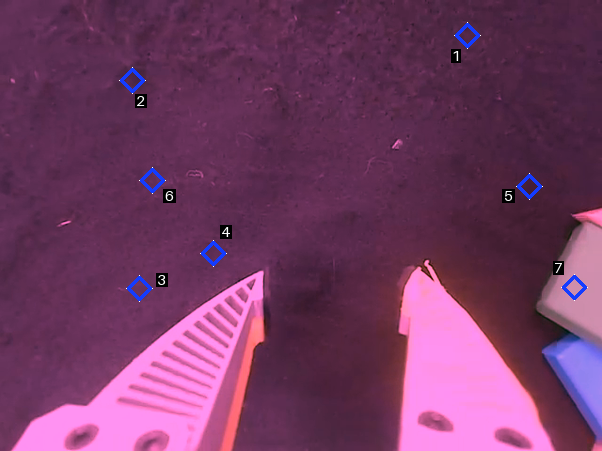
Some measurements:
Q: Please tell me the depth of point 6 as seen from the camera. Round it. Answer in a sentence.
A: It's roughly 14 cm from the lens.
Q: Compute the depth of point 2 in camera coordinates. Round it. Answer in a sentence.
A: The camera is 15 cm from point 2.
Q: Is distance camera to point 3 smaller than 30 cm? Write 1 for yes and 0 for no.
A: 1
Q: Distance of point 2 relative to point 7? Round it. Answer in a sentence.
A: It's about 16 cm.
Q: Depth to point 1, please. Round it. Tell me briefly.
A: Estimated at 15 cm.
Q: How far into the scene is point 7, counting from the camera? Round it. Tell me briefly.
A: Maybe 14 cm.
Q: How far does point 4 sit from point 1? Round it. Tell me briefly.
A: Estimated: 12 cm.
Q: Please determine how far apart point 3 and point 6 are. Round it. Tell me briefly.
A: Estimated: 4 cm.
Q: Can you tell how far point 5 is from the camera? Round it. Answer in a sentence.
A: It's roughly 15 cm from the lens.
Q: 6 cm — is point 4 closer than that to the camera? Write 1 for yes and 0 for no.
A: 0
